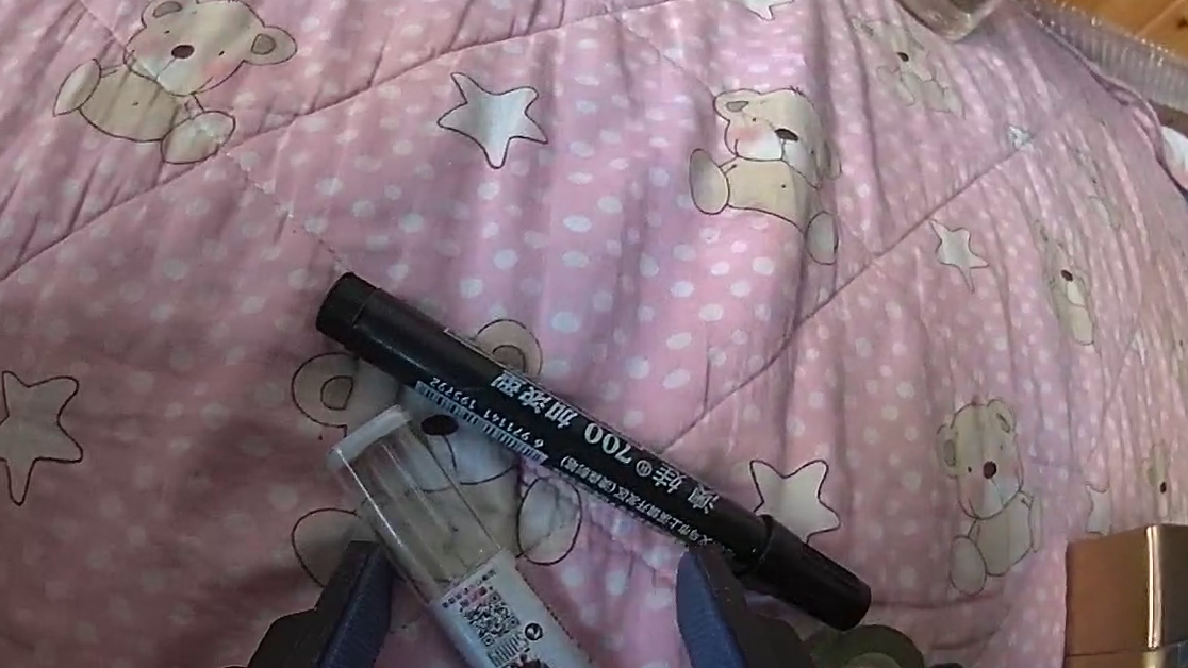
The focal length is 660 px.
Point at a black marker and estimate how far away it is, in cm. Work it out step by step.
Pixel: (556, 435)
Edge pixels: (578, 483), (611, 427)
Apparent span = √((611 - 578)² + (483 - 427)²) = 65 px
Actual span ≈ 1.3 cm
Depth = focal length · actual span / apparent span = 660 · 1.3 / 65 = 13.2 cm
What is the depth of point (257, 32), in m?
0.149
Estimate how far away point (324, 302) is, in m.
0.123
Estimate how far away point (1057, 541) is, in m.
0.172
